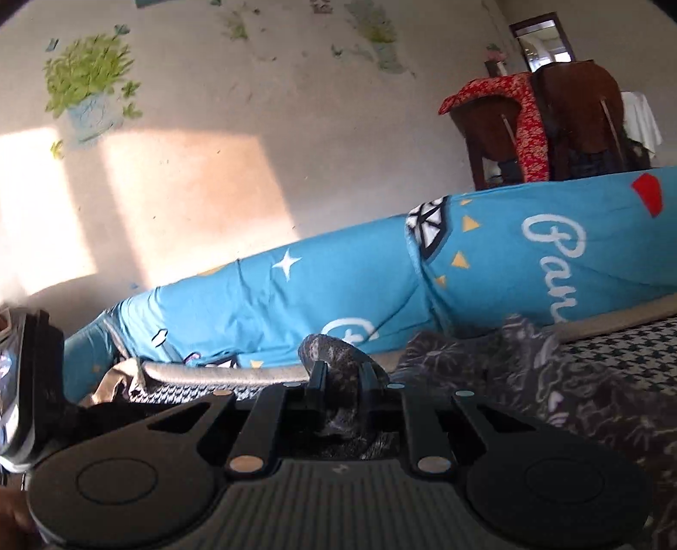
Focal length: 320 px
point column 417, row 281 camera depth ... 0.381 m
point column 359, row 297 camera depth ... 0.413 m
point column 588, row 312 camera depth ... 0.303 m
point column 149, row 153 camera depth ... 0.777 m
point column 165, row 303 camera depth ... 0.557 m
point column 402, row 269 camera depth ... 0.388 m
